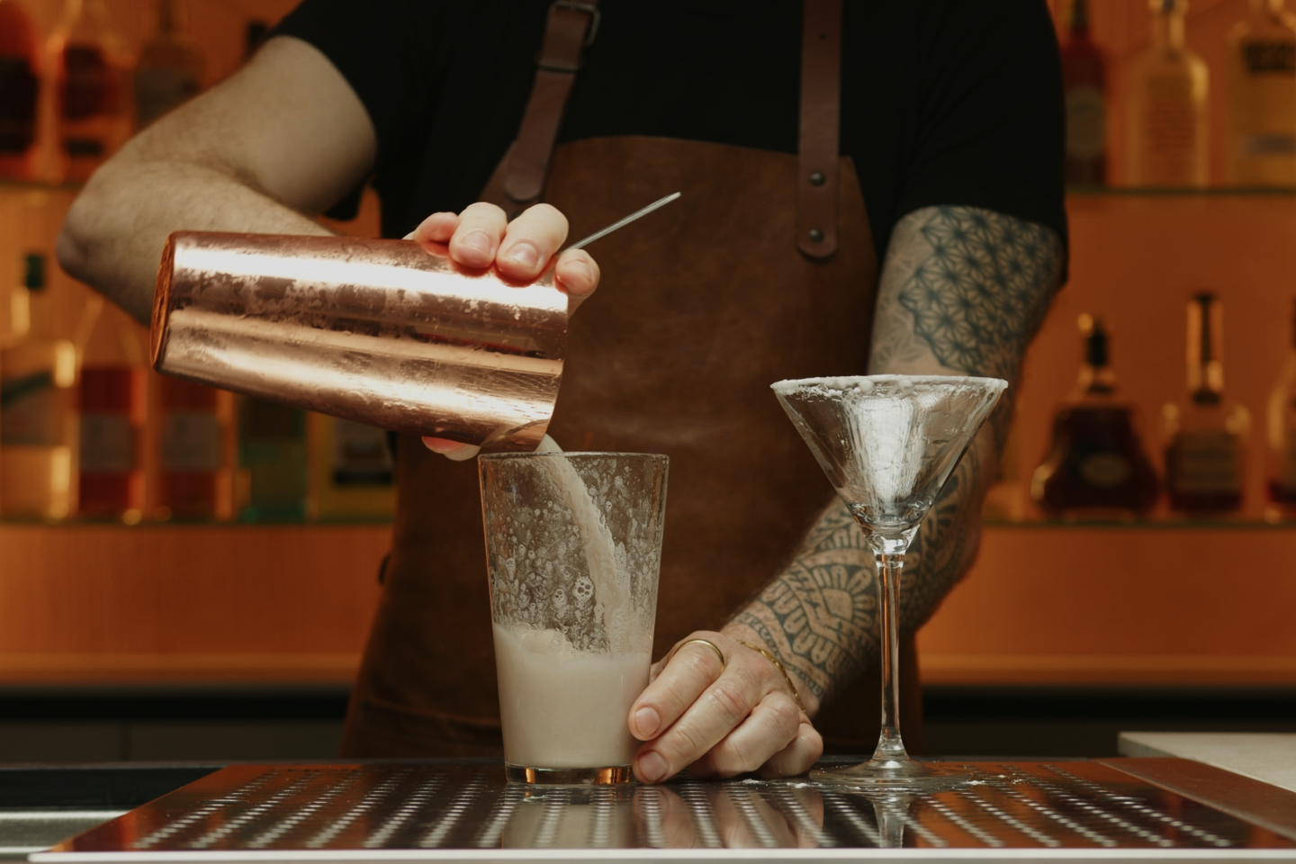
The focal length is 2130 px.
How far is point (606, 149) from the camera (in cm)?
123.0
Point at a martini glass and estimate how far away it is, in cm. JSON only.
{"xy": [889, 508], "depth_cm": 91.2}
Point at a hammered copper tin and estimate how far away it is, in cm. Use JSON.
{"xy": [362, 333], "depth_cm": 86.2}
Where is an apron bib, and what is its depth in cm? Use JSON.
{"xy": [644, 397], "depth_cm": 120.2}
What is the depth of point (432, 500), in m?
1.222
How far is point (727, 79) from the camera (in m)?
1.235
